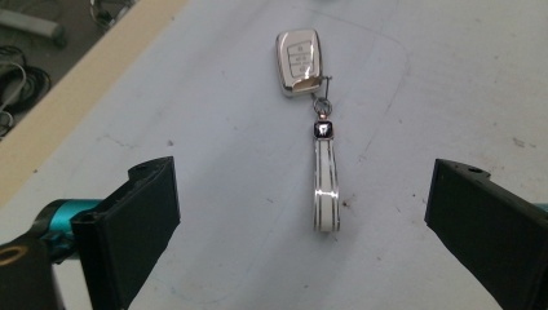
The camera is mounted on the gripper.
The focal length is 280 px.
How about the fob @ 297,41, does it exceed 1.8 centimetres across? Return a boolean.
true

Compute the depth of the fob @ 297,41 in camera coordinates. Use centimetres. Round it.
26 centimetres

